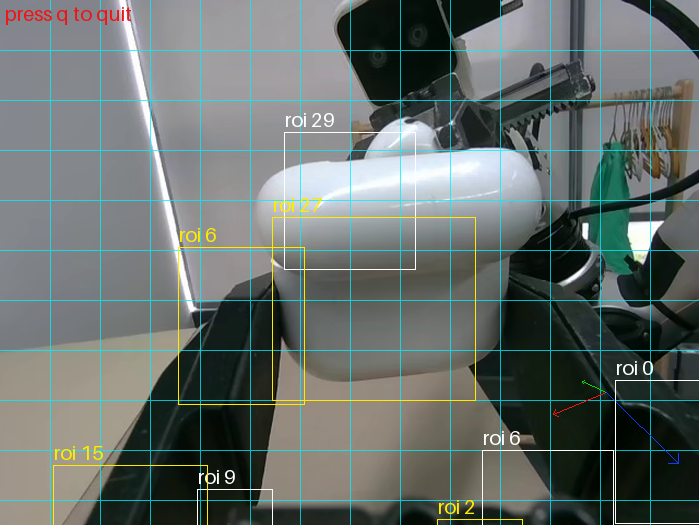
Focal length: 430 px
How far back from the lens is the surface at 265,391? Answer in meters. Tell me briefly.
It's roughly 0.079 m from the lens.
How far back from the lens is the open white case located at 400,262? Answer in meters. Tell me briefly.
It's roughly 0.077 m from the lens.
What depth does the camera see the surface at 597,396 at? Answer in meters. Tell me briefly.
0.061 m or so.
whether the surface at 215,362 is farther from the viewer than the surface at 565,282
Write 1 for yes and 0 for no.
0
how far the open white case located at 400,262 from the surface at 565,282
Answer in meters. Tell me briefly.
Roughly 0.267 m in a straight line.
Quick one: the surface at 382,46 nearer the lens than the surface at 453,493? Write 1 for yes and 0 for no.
1
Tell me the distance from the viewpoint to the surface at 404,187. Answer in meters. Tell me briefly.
Somewhere near 0.074 m.
